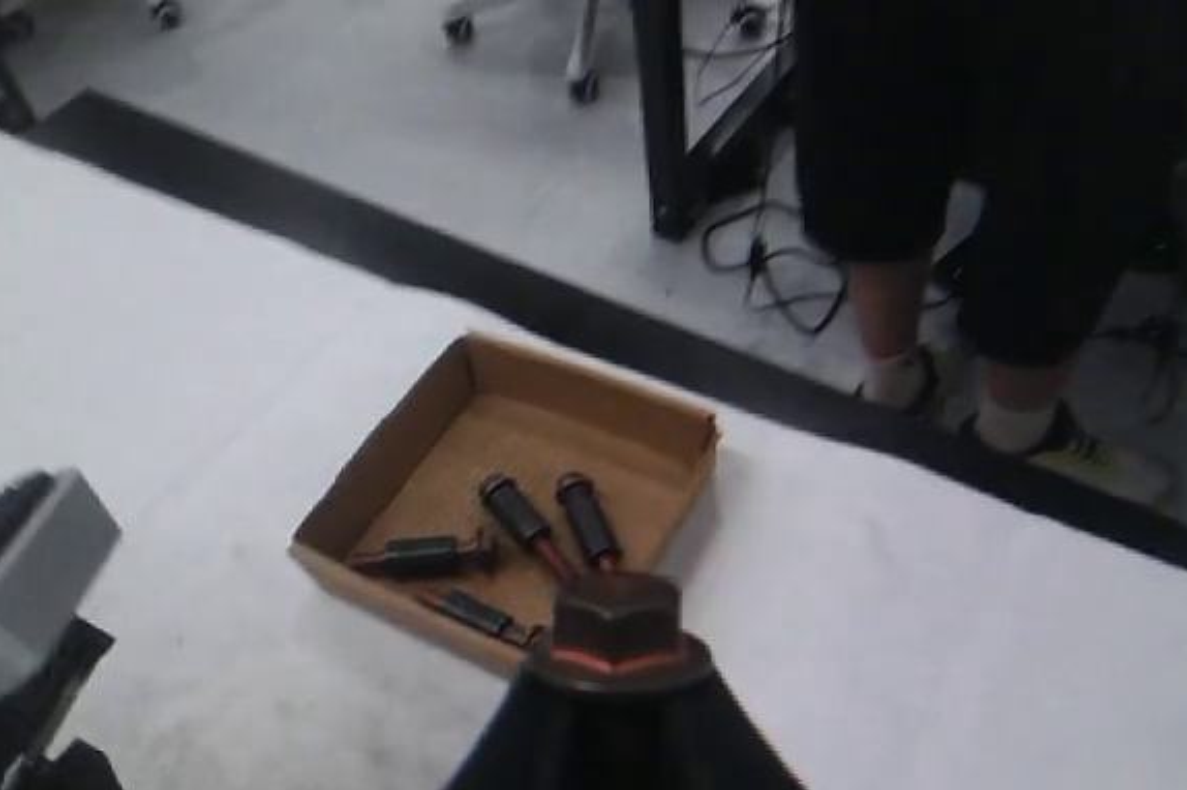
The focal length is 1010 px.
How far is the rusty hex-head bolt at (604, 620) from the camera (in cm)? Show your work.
Real size ≈ 1.4 cm
Endpoints: (555, 620), (679, 620)
Apparent size = 679 − 555 = 124 px
Depth = focal length × real size ÷ apparent size = 1010 × 1.4 ÷ 124 = 11.4 cm
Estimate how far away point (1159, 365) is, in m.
1.415
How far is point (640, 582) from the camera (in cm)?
11.4
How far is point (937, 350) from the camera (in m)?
1.466
